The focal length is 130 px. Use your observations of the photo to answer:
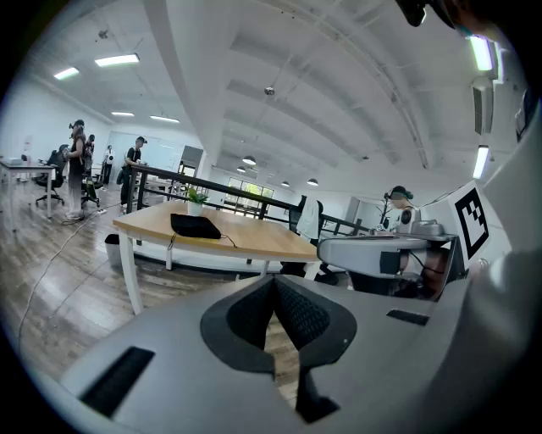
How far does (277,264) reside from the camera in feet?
6.077

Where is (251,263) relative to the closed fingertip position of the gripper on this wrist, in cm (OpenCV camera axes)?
(-29.3, 66.0, 167.0)

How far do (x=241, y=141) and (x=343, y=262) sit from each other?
583.3 cm

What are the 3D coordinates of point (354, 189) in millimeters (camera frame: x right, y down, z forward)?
(3788, -1133, 5213)

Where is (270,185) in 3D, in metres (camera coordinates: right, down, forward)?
(-0.052, -1.543, 6.696)

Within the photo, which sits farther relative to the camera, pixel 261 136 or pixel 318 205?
pixel 261 136

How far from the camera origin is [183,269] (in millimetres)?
1226

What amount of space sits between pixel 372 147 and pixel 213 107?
4.753 m

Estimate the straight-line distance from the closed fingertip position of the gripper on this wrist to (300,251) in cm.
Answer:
69.4

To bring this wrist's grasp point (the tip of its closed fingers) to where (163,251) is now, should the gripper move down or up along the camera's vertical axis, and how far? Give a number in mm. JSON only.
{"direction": "down", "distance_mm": 404}

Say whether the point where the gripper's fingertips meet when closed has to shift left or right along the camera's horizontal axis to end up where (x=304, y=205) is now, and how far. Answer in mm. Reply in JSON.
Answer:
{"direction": "right", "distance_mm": 367}

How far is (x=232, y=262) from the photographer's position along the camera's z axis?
65.39 inches

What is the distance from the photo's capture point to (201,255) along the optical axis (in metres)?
1.554

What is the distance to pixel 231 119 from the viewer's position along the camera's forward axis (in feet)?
12.039

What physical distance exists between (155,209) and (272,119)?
4.173 meters

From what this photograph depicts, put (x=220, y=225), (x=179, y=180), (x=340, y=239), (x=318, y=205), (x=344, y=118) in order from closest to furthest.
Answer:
(x=340, y=239)
(x=220, y=225)
(x=179, y=180)
(x=318, y=205)
(x=344, y=118)

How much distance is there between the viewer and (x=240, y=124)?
3874mm

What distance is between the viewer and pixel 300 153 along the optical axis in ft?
16.870

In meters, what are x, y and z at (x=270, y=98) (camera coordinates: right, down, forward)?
(-0.025, -3.013, 2.669)

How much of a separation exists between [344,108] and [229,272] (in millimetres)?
4081

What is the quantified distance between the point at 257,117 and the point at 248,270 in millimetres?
4271

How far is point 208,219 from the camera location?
33.56 inches

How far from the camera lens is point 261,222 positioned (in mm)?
1276

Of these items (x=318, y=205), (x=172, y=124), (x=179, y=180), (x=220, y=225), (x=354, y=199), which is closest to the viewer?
(x=220, y=225)

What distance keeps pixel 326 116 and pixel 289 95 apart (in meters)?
1.152

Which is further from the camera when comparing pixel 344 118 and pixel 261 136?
pixel 261 136

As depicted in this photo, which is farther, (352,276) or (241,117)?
(241,117)
